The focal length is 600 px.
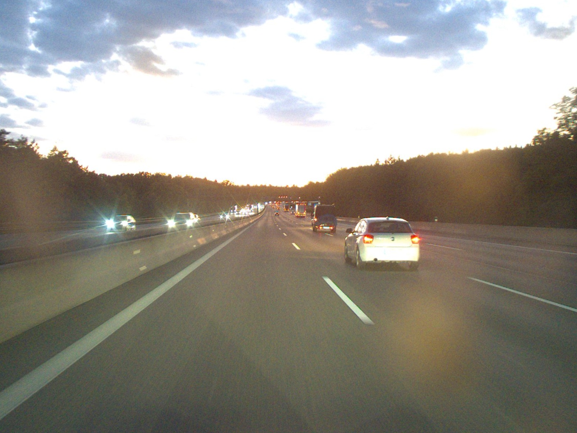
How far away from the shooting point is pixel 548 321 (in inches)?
338

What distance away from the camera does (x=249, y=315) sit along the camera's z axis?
28.8ft

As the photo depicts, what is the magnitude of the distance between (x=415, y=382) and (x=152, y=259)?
39.2 ft

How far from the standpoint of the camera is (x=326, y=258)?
19717mm

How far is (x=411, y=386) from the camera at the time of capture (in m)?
5.29

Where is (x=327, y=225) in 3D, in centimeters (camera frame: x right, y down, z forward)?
(333, 77, 5169)

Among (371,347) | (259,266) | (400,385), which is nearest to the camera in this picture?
(400,385)

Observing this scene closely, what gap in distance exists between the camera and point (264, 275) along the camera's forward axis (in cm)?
1465

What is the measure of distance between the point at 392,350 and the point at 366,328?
3.84 feet

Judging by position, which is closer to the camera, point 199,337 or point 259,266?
point 199,337

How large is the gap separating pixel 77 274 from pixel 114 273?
2253mm

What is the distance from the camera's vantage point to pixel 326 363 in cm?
610

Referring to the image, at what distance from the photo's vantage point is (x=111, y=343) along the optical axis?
6.91 m

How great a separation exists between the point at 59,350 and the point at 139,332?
4.02ft

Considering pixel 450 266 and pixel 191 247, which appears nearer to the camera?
pixel 450 266

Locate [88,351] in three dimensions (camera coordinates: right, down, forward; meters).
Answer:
(-2.19, 1.41, 6.51)

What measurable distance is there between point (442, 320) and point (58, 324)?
5.33m

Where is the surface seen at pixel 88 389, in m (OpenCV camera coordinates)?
(-1.72, 1.41, 5.12)

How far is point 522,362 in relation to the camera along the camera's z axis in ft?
20.2

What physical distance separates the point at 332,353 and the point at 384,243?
29.9 ft

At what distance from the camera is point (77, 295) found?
9801mm

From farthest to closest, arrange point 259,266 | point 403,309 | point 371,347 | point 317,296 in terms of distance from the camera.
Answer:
point 259,266 → point 317,296 → point 403,309 → point 371,347

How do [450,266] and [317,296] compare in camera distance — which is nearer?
[317,296]
